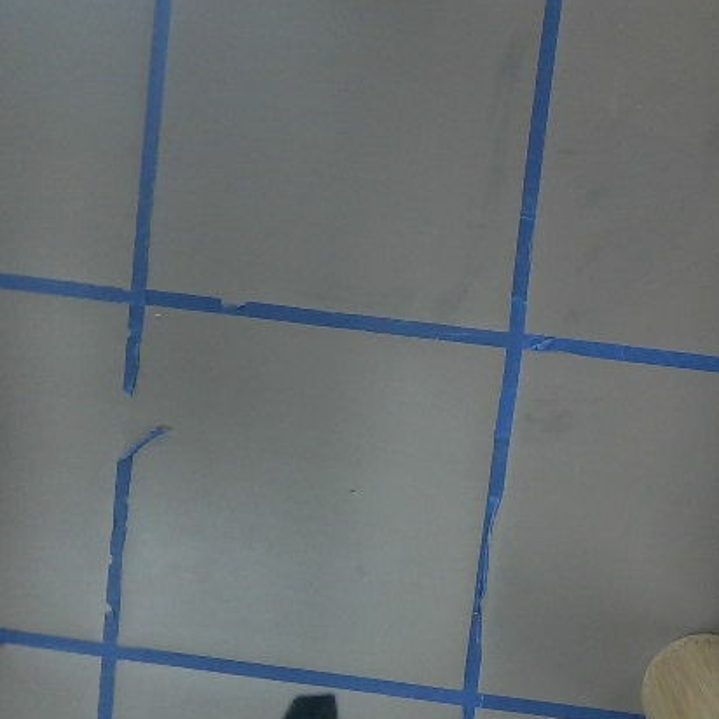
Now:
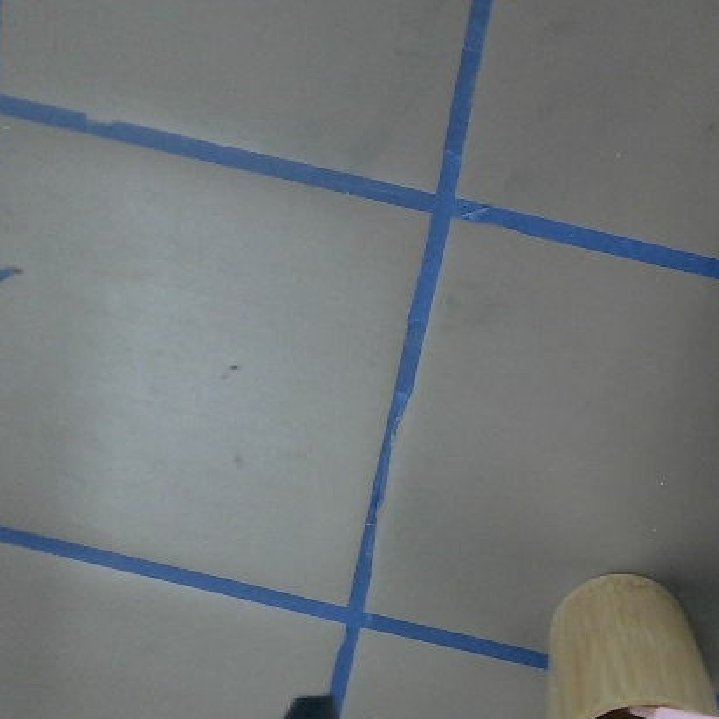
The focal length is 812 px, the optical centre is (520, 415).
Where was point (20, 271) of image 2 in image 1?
[170, 428]
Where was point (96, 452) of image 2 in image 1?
[238, 576]
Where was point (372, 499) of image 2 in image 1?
[476, 592]
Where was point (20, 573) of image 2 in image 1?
[173, 691]
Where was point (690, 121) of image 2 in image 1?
[707, 254]
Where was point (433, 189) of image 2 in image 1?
[506, 328]
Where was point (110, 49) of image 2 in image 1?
[240, 248]
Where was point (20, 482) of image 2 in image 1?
[172, 609]
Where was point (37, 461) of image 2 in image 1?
[187, 589]
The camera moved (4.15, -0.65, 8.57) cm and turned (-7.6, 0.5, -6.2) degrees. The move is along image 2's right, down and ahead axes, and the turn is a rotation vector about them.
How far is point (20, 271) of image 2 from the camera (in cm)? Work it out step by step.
In image 1: (170, 428)
Lens distortion: small
With the camera's turn undone = (170, 428) rotated by (7.6, -0.5, 6.2) degrees = (165, 281)
Disparity in x = 165 - 20 = 145 px
Pixels from centre = 165 - 520 = -355 px
Depth = (focal length * move right - pixels from centre * move ahead) / disparity = (812 * 4.15 - (-355) * 8.57) / 145 = (3369.8 - (-3042.35)) / 145 = 6412.15 / 145 = 44.2 cm
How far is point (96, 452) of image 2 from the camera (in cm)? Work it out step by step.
In image 1: (238, 576)
Lens distortion: small
With the camera's turn undone = (238, 576) rotated by (7.6, -0.5, 6.2) degrees = (224, 436)
Disparity in x = 224 - 96 = 128 px
Pixels from centre = 224 - 520 = -296 px
Depth = (focal length * move right - pixels from centre * move ahead) / disparity = (812 * 4.15 - (-296) * 8.57) / 128 = (3369.8 - (-2536.72)) / 128 = 5906.52 / 128 = 46.1 cm
